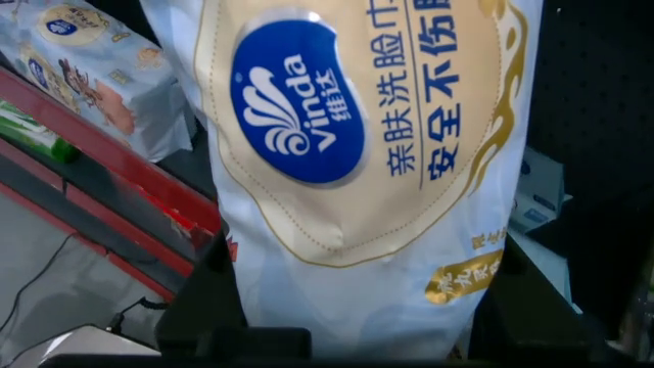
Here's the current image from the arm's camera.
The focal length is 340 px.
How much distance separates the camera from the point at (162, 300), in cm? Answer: 109.2
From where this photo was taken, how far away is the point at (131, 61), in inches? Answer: 12.8
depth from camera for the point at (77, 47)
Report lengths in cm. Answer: 31.6
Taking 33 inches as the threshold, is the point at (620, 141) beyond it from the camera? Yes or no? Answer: no
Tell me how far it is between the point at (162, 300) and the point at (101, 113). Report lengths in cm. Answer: 92.4
